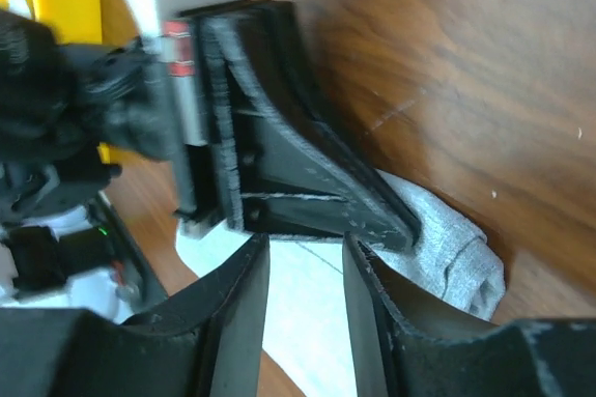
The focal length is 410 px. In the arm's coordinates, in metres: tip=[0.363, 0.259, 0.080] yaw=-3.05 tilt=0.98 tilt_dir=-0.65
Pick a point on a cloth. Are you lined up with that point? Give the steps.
Cloth: at (451, 262)
Spot straight below the gripper: (375, 215)
Gap right in the picture ≈ 0.030 m
Gap up in the picture ≈ -0.016 m
Picture right, in the arm's axes = (cos(yaw), sin(yaw)) = (cos(-3.05), sin(-3.05)) = (-0.996, -0.091)
Picture up, in the arm's axes = (-sin(yaw), cos(yaw)) = (0.091, -0.996)
Move = gap right × picture right + gap up × picture up = 0.030 × (-0.996, -0.091) + (-0.016) × (0.091, -0.996) = (-0.031, 0.013) m
Goal = tip + move = (0.363, 0.259) + (-0.031, 0.013) = (0.332, 0.272) m
Length of the move = √((-0.031)² + 0.013²) = 0.034 m
Lined up (within 0.02 m)? 0.034 ≥ 0.02, so no
